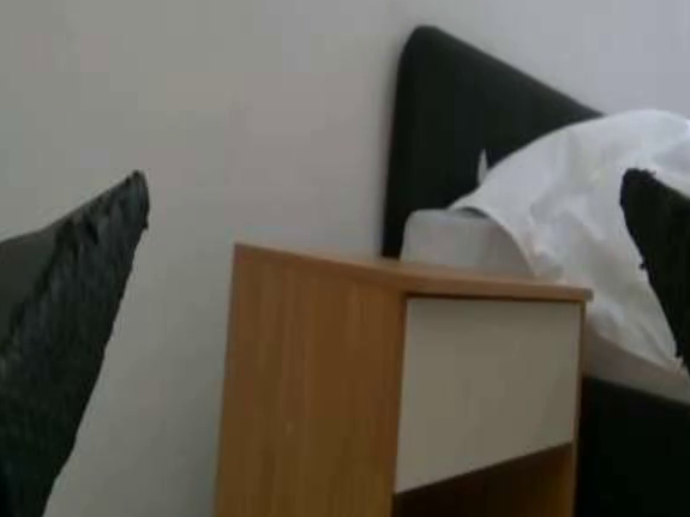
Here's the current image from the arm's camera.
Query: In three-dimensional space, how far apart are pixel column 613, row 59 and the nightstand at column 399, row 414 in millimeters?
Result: 1492 millimetres.
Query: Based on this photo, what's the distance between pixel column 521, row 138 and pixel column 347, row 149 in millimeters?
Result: 472 millimetres.
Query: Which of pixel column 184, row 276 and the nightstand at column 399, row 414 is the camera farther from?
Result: Pixel column 184, row 276.
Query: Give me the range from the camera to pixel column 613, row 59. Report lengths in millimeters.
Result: 1719 millimetres.
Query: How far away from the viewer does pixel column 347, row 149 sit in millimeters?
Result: 1125 millimetres.
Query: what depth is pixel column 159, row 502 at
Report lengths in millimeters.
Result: 945 millimetres.
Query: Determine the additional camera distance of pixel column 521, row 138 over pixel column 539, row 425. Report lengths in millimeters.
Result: 626 millimetres.
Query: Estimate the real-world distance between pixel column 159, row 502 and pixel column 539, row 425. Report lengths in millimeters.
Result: 589 millimetres.
